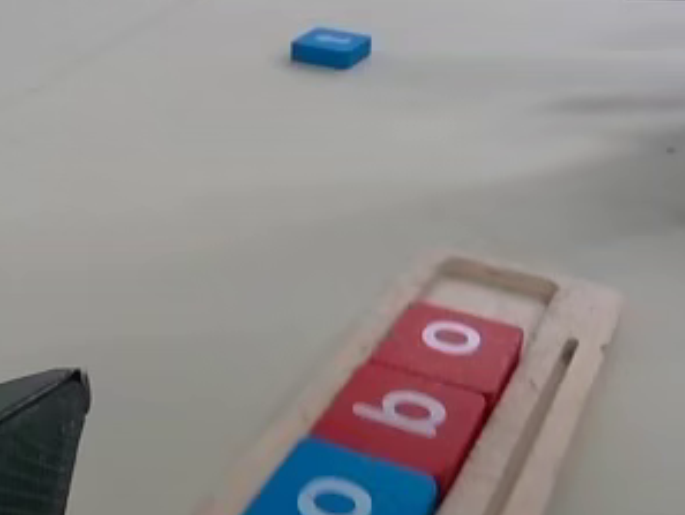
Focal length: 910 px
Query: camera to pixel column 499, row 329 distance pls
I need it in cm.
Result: Pixel column 499, row 329 sits about 22.8 centimetres away.
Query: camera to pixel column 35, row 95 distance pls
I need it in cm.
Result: Pixel column 35, row 95 sits about 40.7 centimetres away.
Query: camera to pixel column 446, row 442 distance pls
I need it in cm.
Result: Pixel column 446, row 442 sits about 18.5 centimetres away.
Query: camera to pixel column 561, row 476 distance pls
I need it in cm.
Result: Pixel column 561, row 476 sits about 20.5 centimetres away.
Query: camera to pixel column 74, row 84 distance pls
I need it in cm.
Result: Pixel column 74, row 84 sits about 42.1 centimetres away.
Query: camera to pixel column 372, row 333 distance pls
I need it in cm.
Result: Pixel column 372, row 333 sits about 22.5 centimetres away.
